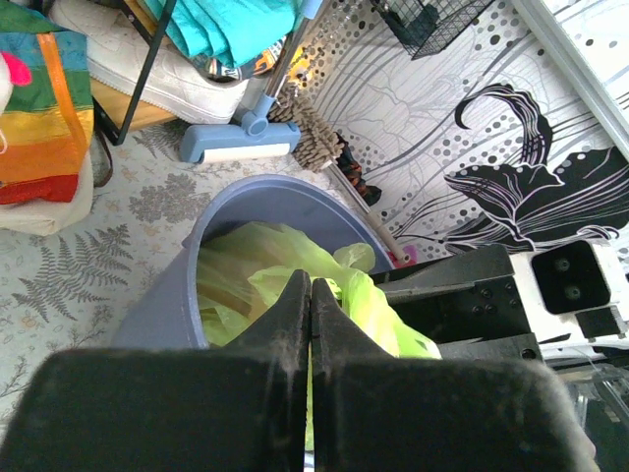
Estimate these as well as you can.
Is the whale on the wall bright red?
No, it's mostly black.
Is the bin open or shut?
The bin is open at the top.
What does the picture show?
A black gripper reaches toward a thin yellow-green bag in a bluish-grey bin, with a rainbow-coloured item, a shelf and patterned wallpaper around it.
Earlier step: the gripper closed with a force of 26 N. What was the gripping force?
The gripping force was 26 N.
By what amount is pixel x=92, y=105 deeper than pixel x=375, y=297? A rough figure will do.
Approx. 15 inches.
Hey, which is nearer the camera, pixel x=500, y=239 or the bag at x=369, y=300?
The bag at x=369, y=300.
